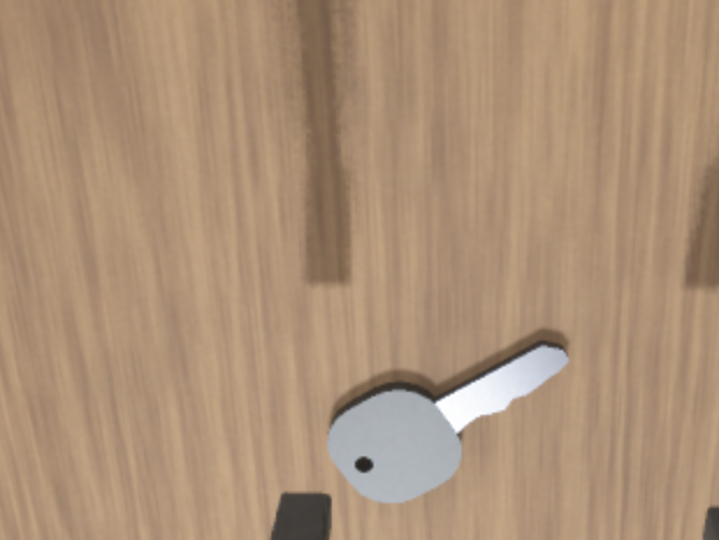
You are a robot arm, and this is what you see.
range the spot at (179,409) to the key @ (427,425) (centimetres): 5.2
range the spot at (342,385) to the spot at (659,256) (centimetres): 6.8
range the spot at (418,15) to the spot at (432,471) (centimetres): 9.3
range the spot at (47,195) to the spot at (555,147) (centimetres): 9.6
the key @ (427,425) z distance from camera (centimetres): 19.5
